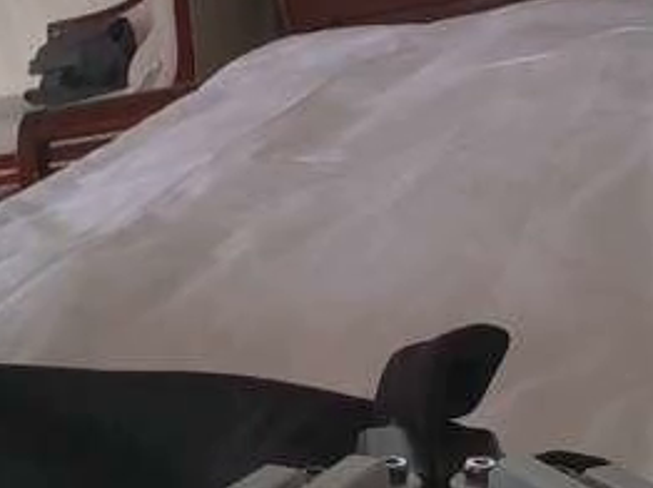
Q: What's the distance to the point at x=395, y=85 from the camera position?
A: 40.8 in.
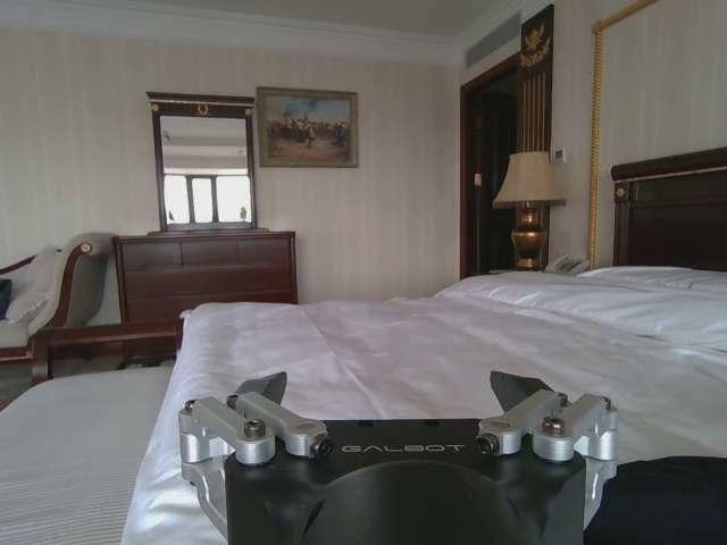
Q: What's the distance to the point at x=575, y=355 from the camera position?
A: 36.7 in.
